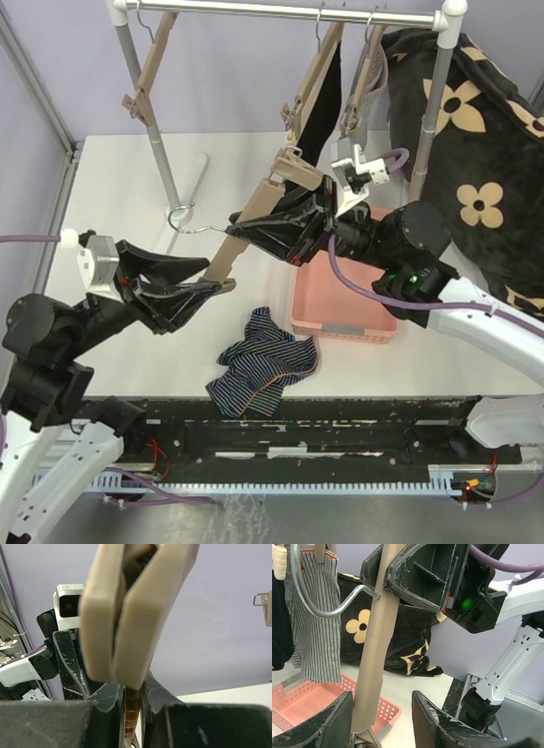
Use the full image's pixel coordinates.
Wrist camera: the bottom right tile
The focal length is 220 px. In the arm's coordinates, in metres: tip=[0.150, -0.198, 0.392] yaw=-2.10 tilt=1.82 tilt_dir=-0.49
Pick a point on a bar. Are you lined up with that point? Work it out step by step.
Bar: pixel (374, 646)
Where the gripper would land if it went straight down: (379, 708)
Error right in the image ≈ -0.009 m
Error up in the image ≈ 0.017 m
Image right, in the arm's axes = (cos(yaw), sin(yaw)) = (cos(-2.10), sin(-2.10)) = (-0.505, -0.863)
Image up, in the arm's axes = (-sin(yaw), cos(yaw)) = (0.863, -0.505)
Move = error right × image right + error up × image up = -0.009 × (-0.505, -0.863) + 0.017 × (0.863, -0.505) = (0.019, -0.001) m
New position = tip + move = (0.150, -0.198) + (0.019, -0.001) = (0.169, -0.199) m
Distance to move = √(0.019² + (-0.001)²) = 0.019 m
Lined up (within 0.02 m)? 0.019 < 0.02, so yes
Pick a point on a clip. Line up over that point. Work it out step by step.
Clip: pixel (368, 747)
Where the gripper would land if it went straight down: (379, 708)
Error right in the image ≈ -0.005 m
Error up in the image ≈ -0.010 m
Image right, in the arm's axes = (cos(yaw), sin(yaw)) = (cos(-2.10), sin(-2.10)) = (-0.505, -0.863)
Image up, in the arm's axes = (-sin(yaw), cos(yaw)) = (0.863, -0.505)
Move = error right × image right + error up × image up = -0.005 × (-0.505, -0.863) + (-0.010) × (0.863, -0.505) = (-0.006, 0.009) m
New position = tip + move = (0.150, -0.198) + (-0.006, 0.009) = (0.144, -0.189) m
Distance to move = √((-0.006)² + 0.009²) = 0.011 m
Already lined up (within 0.02 m)? 0.011 < 0.02, so yes
